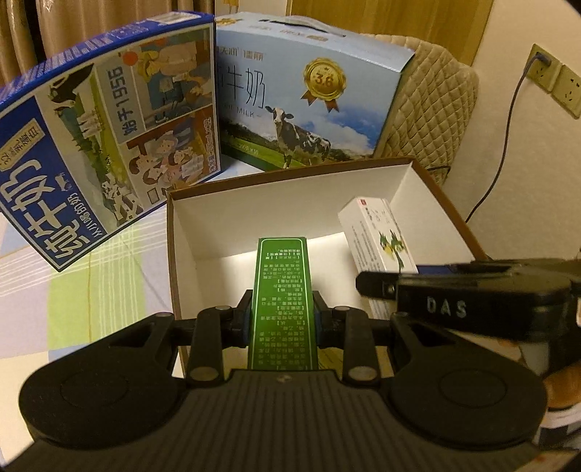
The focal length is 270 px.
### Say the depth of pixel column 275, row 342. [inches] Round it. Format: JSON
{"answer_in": 4}

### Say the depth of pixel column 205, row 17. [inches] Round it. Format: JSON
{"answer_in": 8}

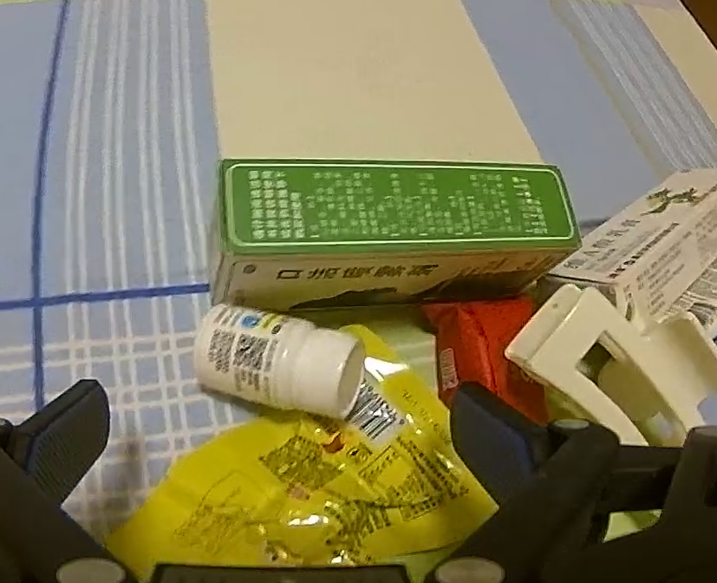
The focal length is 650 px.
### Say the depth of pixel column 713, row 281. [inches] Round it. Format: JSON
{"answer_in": 10}

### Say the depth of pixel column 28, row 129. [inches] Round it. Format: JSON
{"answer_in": 9}

